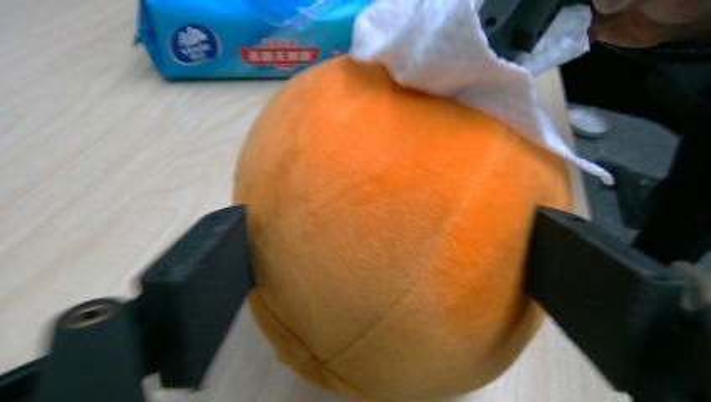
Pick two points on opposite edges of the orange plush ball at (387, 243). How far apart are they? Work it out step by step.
True size ≈ 9.1 cm
Endpoints: (237, 174), (542, 314)
Apparent size = √((542 − 237)² + (314 − 174)²) = 336 px
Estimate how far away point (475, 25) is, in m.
0.083
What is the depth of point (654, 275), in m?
0.061
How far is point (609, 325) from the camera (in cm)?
6.7
